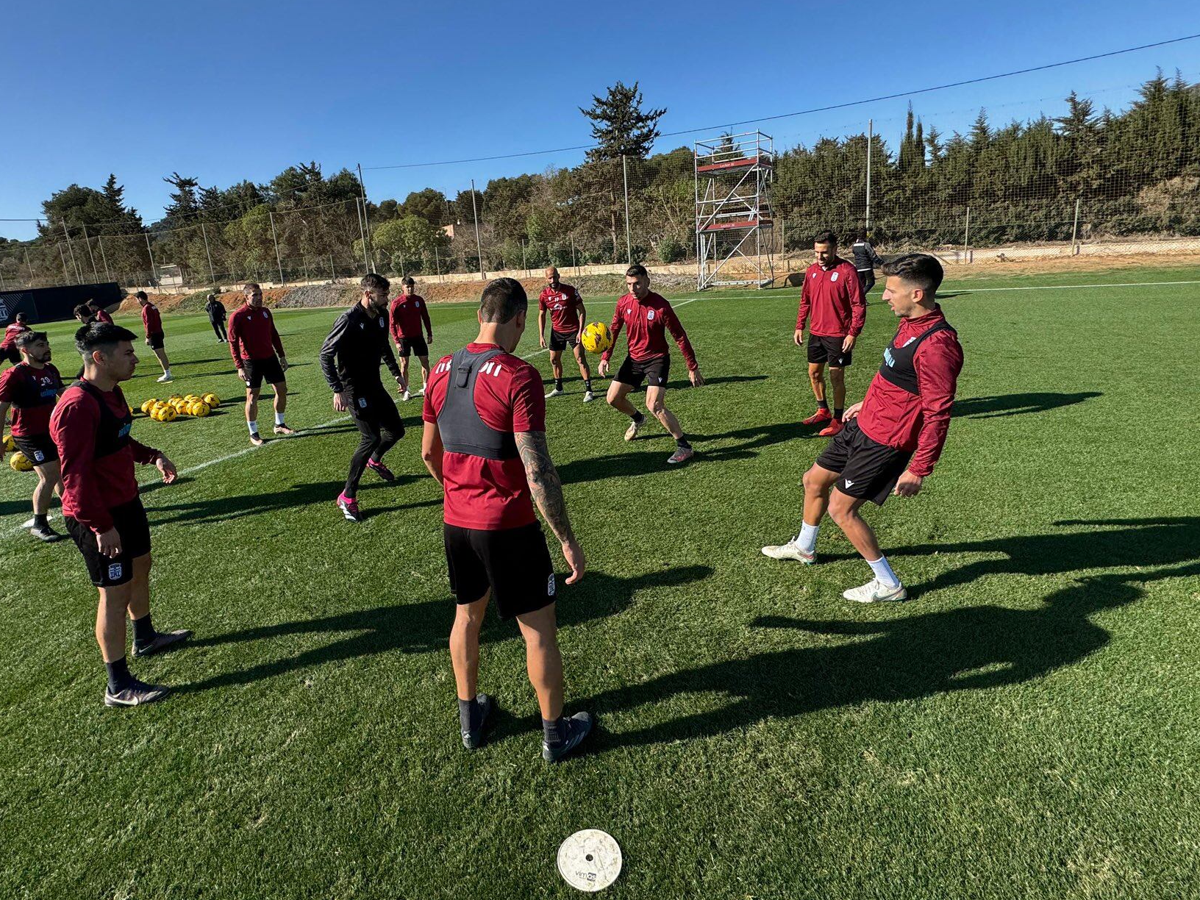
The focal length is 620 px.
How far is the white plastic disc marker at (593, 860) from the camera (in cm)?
262.3
